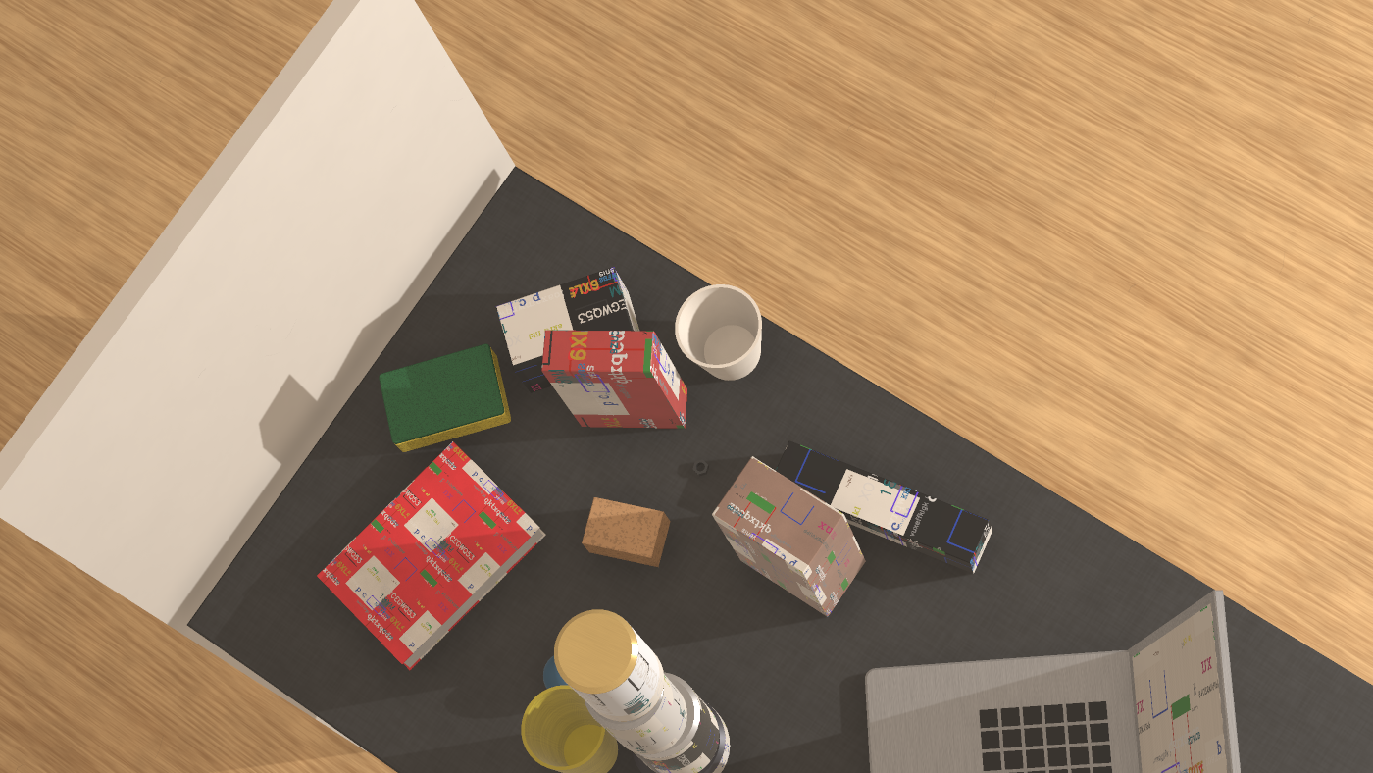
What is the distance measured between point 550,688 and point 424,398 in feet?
1.11

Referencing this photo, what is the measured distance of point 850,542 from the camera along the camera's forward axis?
247.0cm

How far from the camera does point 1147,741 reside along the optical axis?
242.2 centimetres

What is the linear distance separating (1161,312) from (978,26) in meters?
0.43

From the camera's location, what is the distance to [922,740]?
8.152 ft

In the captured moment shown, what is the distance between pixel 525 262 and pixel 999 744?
649 millimetres

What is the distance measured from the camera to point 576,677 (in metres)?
2.16

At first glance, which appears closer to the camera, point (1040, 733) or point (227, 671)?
point (1040, 733)

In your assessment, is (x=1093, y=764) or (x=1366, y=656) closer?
(x=1093, y=764)

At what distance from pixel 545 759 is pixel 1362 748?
0.70 meters

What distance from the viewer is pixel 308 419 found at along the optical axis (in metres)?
2.69

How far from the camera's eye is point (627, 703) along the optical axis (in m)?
2.21

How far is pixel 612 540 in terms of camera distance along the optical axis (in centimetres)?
256.3

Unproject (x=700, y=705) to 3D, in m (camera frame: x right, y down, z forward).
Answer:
(0.012, 0.272, 2.404)

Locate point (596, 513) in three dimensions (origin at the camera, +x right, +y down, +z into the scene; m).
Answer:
(-0.082, 0.116, 2.573)

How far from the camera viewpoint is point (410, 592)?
2.59 m

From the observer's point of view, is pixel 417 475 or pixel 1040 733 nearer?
pixel 1040 733
